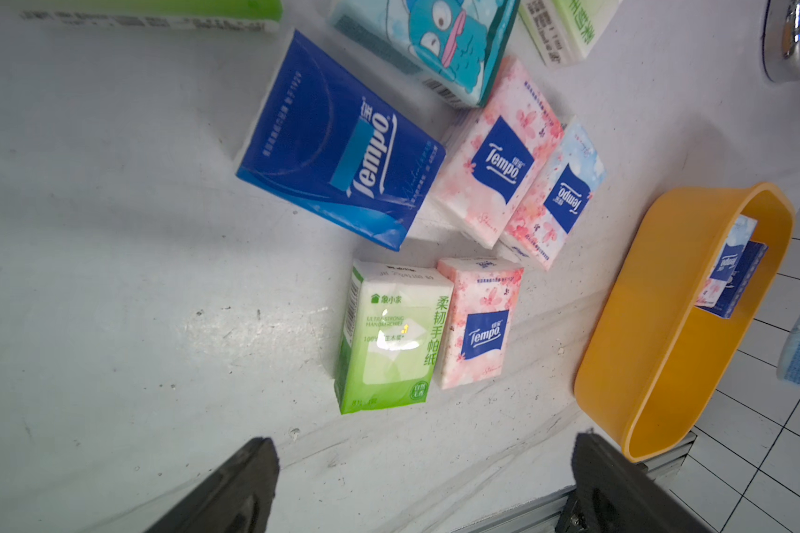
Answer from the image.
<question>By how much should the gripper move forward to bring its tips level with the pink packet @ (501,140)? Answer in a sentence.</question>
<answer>I'd say 0.099 m.</answer>
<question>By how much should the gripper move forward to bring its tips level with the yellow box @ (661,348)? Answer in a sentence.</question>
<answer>I'd say 0.120 m.</answer>
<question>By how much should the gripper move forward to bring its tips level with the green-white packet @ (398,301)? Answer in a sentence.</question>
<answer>I'd say 0.070 m.</answer>
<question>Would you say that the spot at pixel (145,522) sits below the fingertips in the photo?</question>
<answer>Yes.</answer>
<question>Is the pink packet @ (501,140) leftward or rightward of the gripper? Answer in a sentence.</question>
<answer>The answer is right.</answer>
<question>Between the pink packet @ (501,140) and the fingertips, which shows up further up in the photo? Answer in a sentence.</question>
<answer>The pink packet @ (501,140) is further up in the photo.</answer>
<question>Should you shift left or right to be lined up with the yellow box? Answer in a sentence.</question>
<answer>I'm going with right.</answer>
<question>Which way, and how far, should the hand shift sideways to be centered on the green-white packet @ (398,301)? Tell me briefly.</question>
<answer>Around 0.006 m left.</answer>
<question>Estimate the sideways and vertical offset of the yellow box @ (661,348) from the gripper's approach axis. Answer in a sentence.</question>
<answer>The gripper should go 0.184 m right and 0.067 m down.</answer>
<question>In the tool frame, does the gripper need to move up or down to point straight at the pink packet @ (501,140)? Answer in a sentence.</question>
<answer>It's up in the gripper's frame.</answer>
